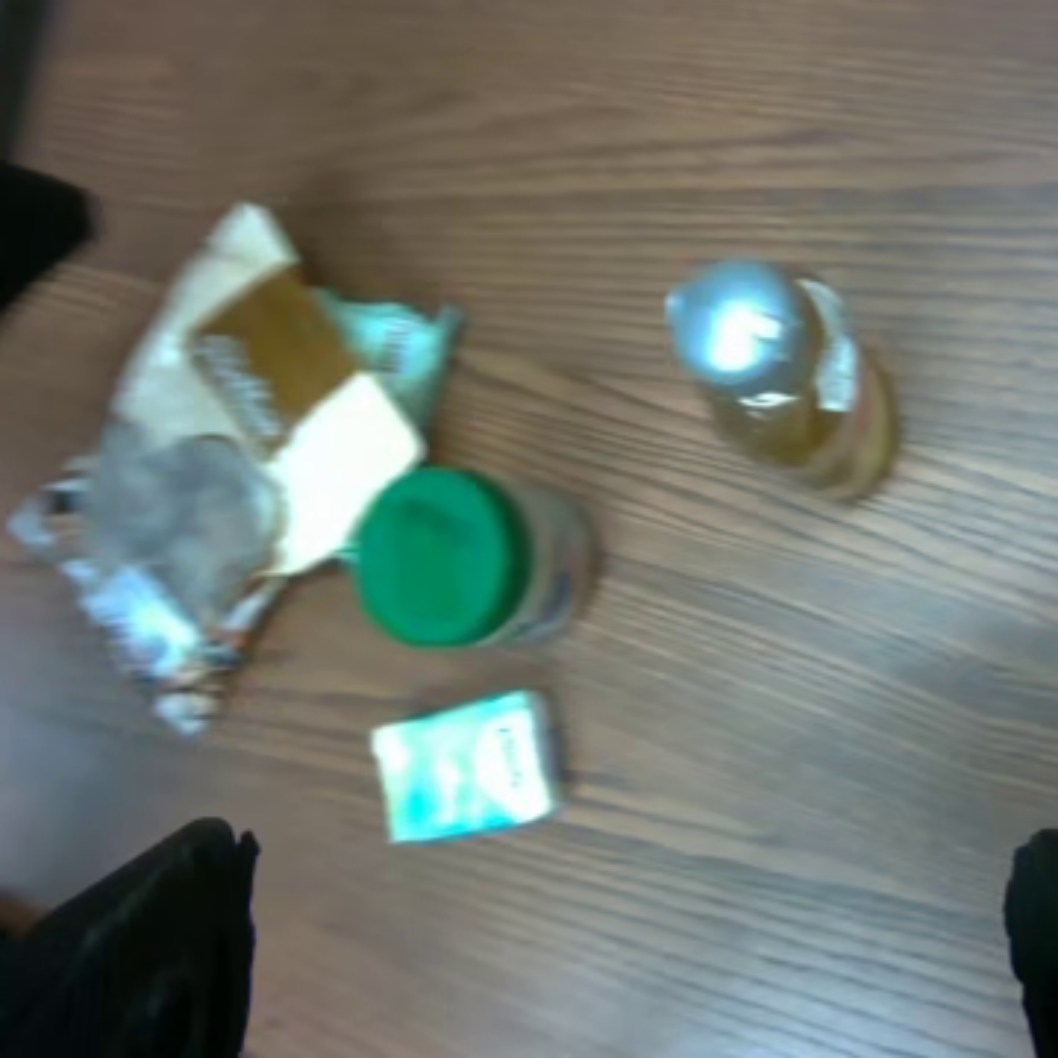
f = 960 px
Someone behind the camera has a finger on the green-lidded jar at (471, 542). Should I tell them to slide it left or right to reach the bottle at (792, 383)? right
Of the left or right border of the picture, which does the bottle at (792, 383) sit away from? left
